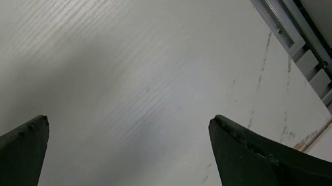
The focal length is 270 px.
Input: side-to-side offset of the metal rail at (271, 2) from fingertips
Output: 140 mm right, roughly.
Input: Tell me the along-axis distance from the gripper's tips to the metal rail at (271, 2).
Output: The metal rail at (271, 2) is 146 mm ahead.
